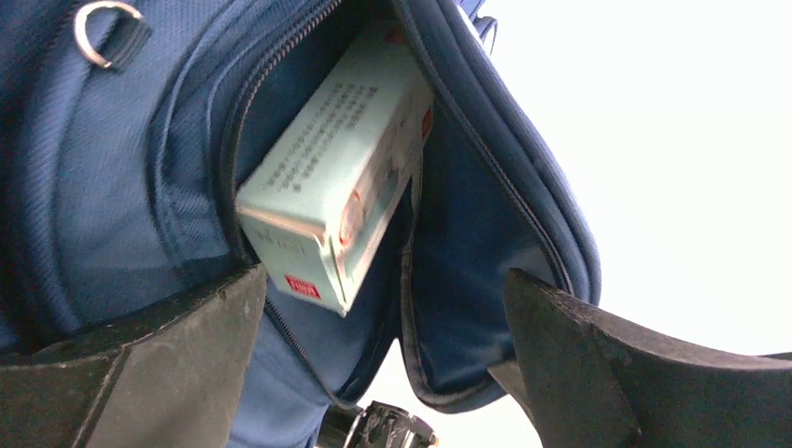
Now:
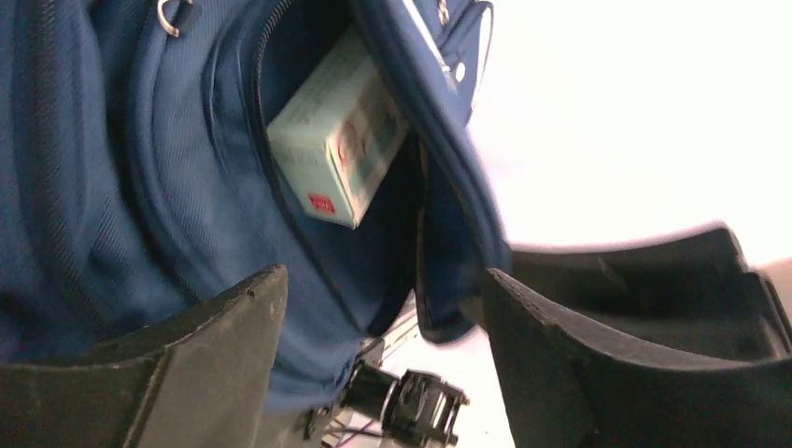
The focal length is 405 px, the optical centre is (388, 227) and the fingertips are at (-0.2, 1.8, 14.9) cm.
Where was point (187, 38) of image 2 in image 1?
[125, 70]
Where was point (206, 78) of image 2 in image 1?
[153, 128]
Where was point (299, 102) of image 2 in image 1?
[283, 156]
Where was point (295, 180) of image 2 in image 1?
[268, 257]
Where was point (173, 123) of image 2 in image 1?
[93, 188]
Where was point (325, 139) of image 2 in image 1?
[324, 223]
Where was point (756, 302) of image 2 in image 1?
out of view
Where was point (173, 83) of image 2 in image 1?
[98, 131]
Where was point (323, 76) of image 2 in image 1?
[316, 118]
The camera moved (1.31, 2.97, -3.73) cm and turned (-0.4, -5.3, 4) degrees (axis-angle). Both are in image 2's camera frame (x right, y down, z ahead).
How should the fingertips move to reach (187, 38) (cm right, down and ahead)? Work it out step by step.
In image 1: (125, 70)
Lens distortion: small
Without the rotation = (125, 70) rotated by (0.4, 5.3, -4) degrees = (165, 92)
Parallax in y = 92 - 38 = 54 px
Pixels from centre = 92 - 227 = -135 px
Depth = (focal length * move down - pixels from centre * move ahead) / parallax = (405 * 2.97 - (-135) * (-3.73)) / 54 = (1202.85 - 503.55) / 54 = 699.3 / 54 = 12.9 cm
Right of the camera = (x - centre x) * depth / focal length = (187 - 388) * 12.9 / 405 = -6.4 cm
Down from the camera = (y - centre y) * depth / focal length = (38 - 227) * 12.9 / 405 = -6.0 cm
Offset = (right, down, depth) - fingertips = (-6.4, -6.0, 12.9) - (-0.2, 1.8, 14.9) = (-6.2, -7.8, -2.0) cm
Would closing now pinch that exact spot? no
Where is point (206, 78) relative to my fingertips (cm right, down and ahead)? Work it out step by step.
In image 1: (153, 128)
Lens distortion: small
Without the rotation = (153, 128) rotated by (0.4, 5.3, -4) degrees = (194, 144)
Parallax in y = 144 - 78 = 66 px
Pixels from centre = 144 - 227 = -83 px
Depth = (focal length * move down - pixels from centre * move ahead) / parallax = (405 * 2.97 - (-83) * (-3.73)) / 66 = (1202.85 - 309.59) / 66 = 893.26 / 66 = 13.5 cm
Right of the camera = (x - centre x) * depth / focal length = (206 - 388) * 13.5 / 405 = -6.1 cm
Down from the camera = (y - centre y) * depth / focal length = (78 - 227) * 13.5 / 405 = -5.0 cm
Offset = (right, down, depth) - fingertips = (-6.1, -5.0, 13.5) - (-0.2, 1.8, 14.9) = (-5.9, -6.8, -1.4) cm
Would closing now pinch that exact spot? no
